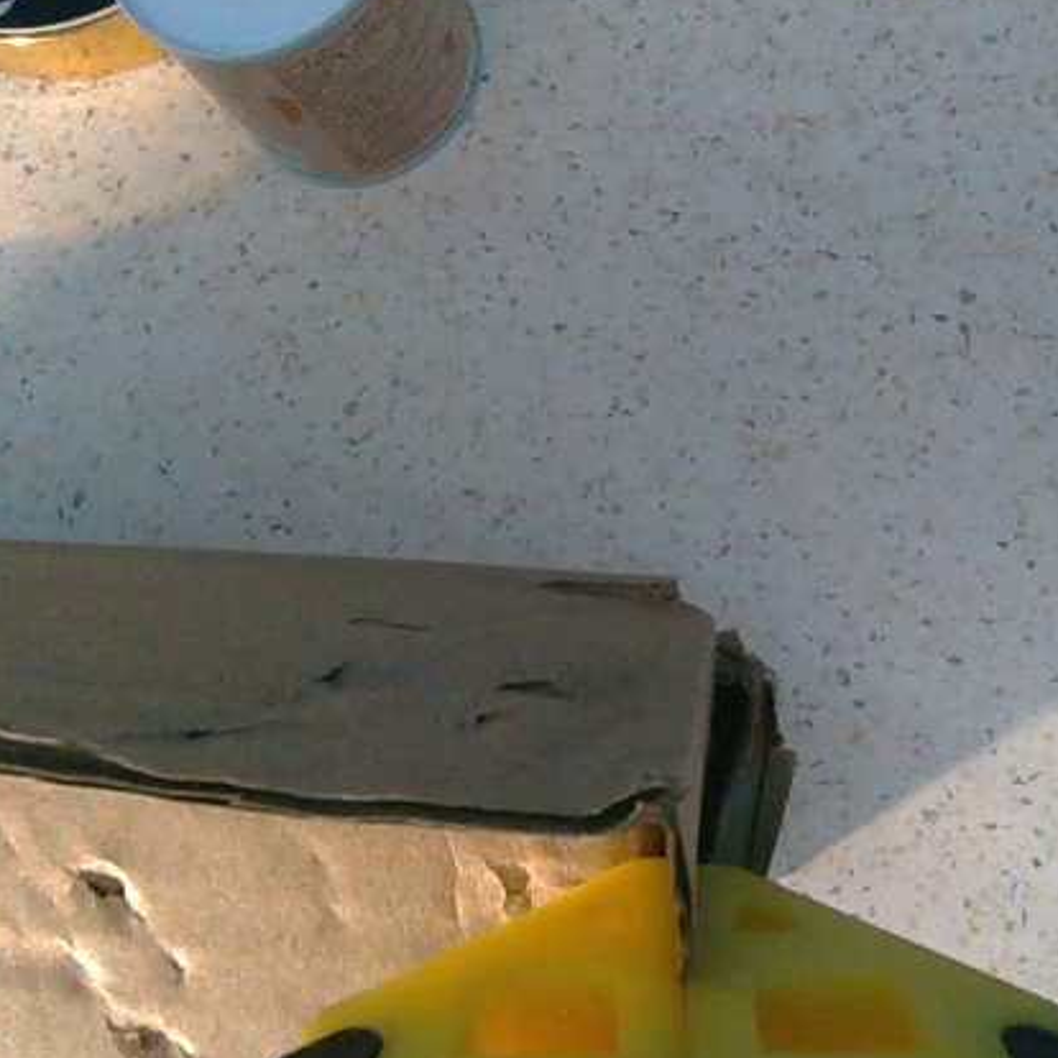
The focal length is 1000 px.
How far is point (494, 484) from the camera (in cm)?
27.3
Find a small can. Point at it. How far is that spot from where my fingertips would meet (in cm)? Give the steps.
Where the fingertips would meet: pixel (688, 921), depth ≈ 9.3 cm
Small can: pixel (330, 34), depth ≈ 23.1 cm
Forward = object depth - fingertip depth = 23.1 - 9.3 = 13.8 cm
Right of the fingertips ≈ -8.1 cm
Down from the fingertips ≈ -15.4 cm
Distance = √(forward² + right² + down²) = √(13.8² + (-8.1)² + (-15.4)²) = 22.2 cm
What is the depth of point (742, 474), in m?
0.266
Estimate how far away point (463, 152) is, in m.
0.287
